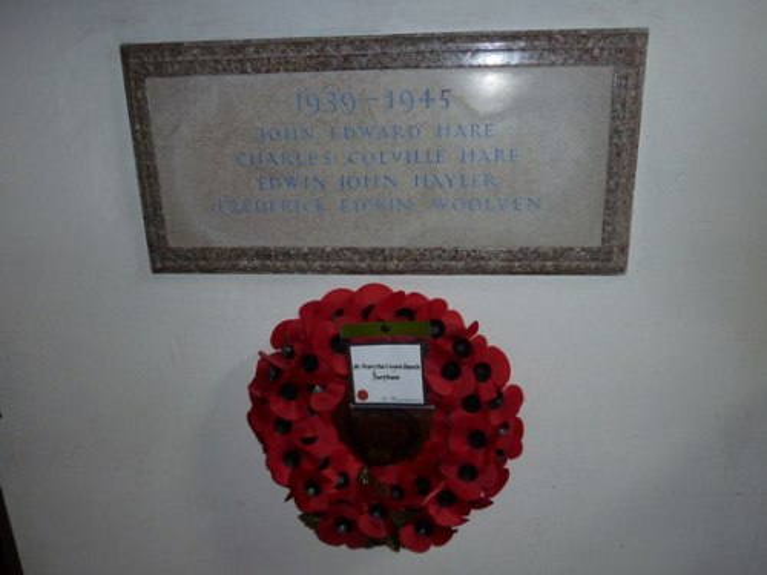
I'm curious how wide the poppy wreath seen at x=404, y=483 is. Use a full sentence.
The real width of the poppy wreath seen at x=404, y=483 is roughly 40.3 centimetres.
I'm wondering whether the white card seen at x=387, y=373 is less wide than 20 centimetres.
yep
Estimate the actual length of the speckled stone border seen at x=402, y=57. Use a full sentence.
At full length, the speckled stone border seen at x=402, y=57 measures close to 77.9 centimetres.
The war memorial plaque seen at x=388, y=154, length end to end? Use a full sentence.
The estimated length of the war memorial plaque seen at x=388, y=154 is 79.7 centimetres.
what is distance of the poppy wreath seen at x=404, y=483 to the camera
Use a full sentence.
The distance between the lens and the poppy wreath seen at x=404, y=483 is 87.9 centimetres.
